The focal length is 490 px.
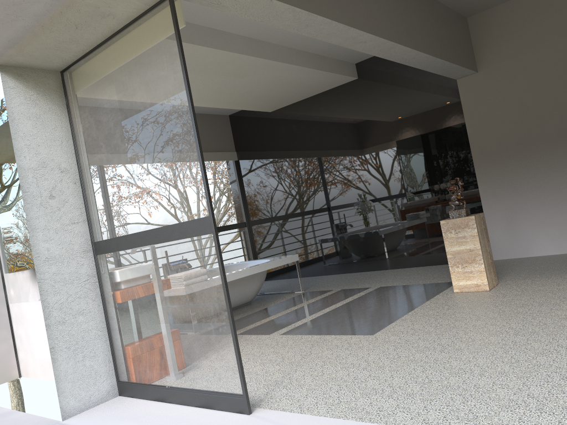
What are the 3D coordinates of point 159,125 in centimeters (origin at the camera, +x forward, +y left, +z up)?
(437, 111, 73)

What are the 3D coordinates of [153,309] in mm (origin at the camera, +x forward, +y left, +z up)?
(2078, 552, -430)

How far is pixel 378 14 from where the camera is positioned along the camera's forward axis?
4.09 metres

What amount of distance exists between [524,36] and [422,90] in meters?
1.32

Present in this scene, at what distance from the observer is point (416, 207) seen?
6.69 meters

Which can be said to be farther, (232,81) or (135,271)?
(232,81)

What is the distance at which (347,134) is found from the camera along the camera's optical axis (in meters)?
7.25

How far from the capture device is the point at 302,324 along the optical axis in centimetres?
456

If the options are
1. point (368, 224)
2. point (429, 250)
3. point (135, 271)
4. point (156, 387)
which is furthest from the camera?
point (368, 224)

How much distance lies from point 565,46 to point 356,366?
14.7 feet

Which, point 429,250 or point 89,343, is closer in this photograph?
point 89,343

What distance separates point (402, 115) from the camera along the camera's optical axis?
263 inches

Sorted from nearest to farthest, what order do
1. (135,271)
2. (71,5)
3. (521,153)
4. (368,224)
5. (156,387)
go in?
(135,271), (71,5), (156,387), (521,153), (368,224)

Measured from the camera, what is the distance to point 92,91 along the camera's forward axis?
488 cm

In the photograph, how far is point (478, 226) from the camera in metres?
4.51

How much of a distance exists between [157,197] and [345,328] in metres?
2.12

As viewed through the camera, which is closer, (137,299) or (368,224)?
(137,299)

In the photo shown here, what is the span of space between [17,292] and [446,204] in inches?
198

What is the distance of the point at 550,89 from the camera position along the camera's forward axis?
5551mm

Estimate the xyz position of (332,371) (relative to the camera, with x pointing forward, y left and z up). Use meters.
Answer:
(3.06, -0.31, -1.02)

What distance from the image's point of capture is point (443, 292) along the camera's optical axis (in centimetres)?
478

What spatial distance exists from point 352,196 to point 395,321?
347 cm

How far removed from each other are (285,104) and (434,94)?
94.0 inches
